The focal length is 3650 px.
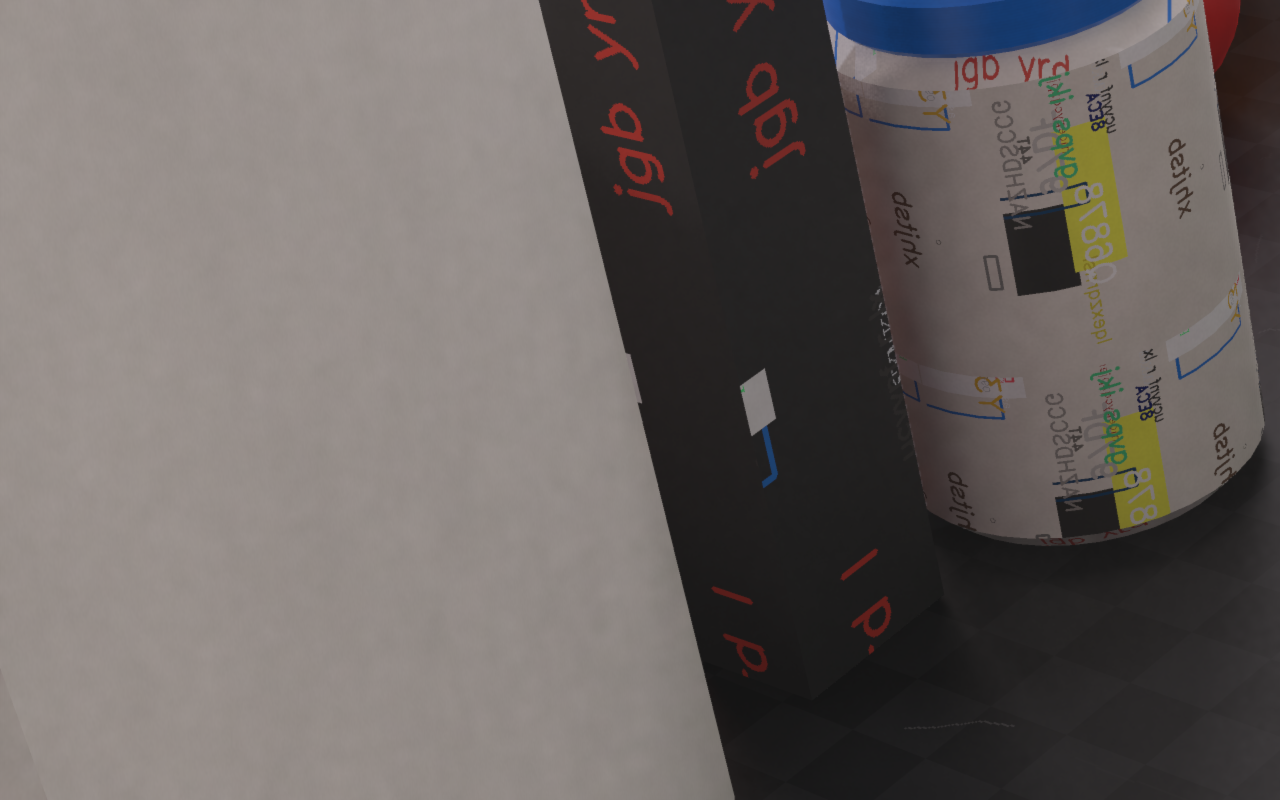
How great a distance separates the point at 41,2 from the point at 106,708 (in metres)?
0.085

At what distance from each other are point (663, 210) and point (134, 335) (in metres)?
0.310

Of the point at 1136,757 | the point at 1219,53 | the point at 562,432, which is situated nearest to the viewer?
the point at 562,432

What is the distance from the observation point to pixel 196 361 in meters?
0.478

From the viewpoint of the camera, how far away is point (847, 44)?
2.632 ft

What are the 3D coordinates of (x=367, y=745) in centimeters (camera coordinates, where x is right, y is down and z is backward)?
(-4.0, 5.0, -53.1)

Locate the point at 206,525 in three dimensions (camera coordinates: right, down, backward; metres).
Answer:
(-0.056, 0.016, -0.474)

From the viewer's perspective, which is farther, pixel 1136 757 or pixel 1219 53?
pixel 1219 53

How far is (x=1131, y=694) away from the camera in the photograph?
0.786 m

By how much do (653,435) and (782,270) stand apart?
0.175 ft

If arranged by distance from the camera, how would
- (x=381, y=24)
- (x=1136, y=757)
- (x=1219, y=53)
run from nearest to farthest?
(x=381, y=24)
(x=1136, y=757)
(x=1219, y=53)

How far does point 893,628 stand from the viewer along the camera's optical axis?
2.700ft

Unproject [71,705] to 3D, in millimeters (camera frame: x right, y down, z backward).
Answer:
(-66, 35, -421)

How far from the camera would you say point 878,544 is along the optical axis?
813mm

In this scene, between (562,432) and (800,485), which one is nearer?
(562,432)

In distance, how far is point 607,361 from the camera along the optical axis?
0.714m

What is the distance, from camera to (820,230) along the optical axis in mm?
777

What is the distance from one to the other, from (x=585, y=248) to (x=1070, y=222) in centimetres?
13.6

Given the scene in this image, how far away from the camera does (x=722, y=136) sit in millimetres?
749

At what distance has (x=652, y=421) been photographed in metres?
0.798

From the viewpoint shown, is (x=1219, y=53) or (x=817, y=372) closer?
(x=817, y=372)

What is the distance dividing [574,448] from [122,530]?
0.240m
